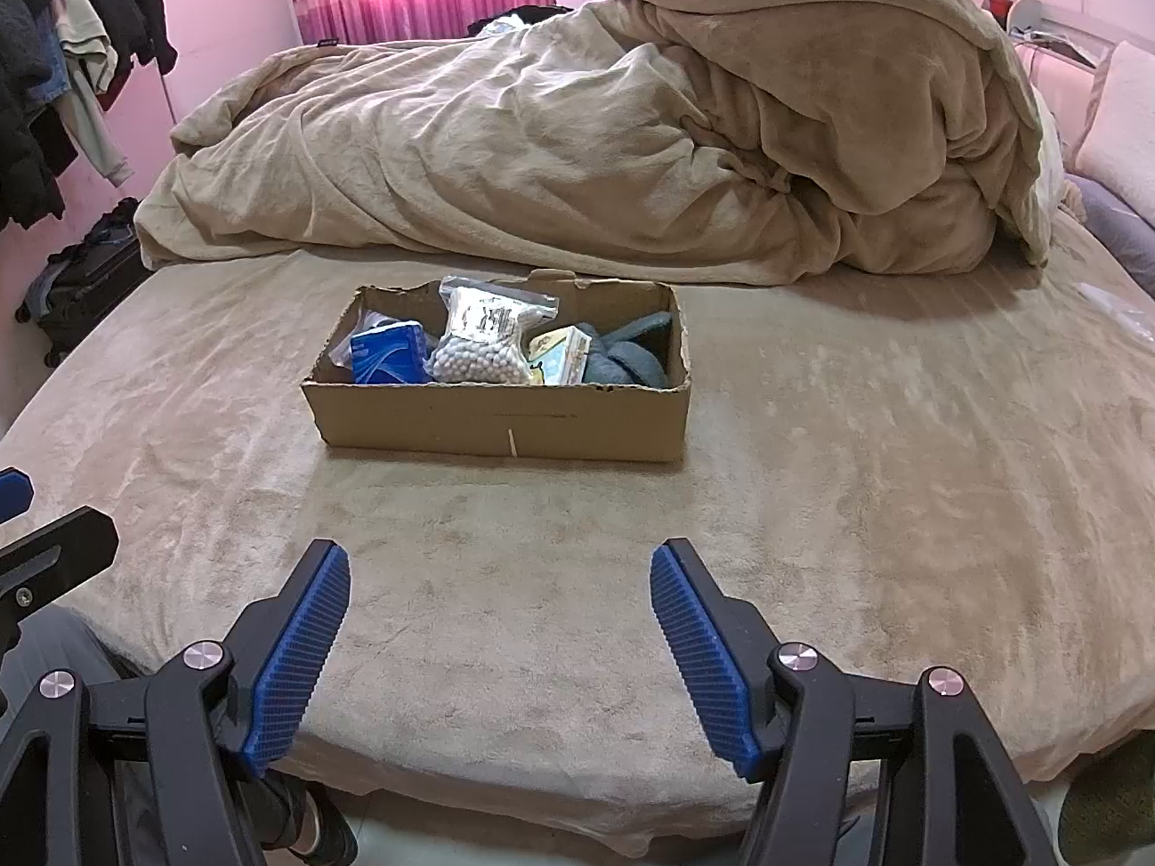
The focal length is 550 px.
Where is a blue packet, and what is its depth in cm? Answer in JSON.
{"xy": [384, 353], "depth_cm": 36.9}
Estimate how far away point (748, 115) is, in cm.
45.3
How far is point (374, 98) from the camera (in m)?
0.613
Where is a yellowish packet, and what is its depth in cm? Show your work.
Location: (560, 355)
Edges: (529, 355), (588, 355)
Size in the image = 588 − 529 = 59 px
True size ≈ 4.0 cm
Depth = focal length × true size / size in the image = 550 × 4.0 / 59 = 37.3 cm
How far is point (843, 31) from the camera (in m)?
0.298
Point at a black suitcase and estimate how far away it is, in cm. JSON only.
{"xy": [86, 282], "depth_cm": 120.8}
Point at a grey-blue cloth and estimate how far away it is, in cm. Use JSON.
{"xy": [629, 353], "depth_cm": 38.2}
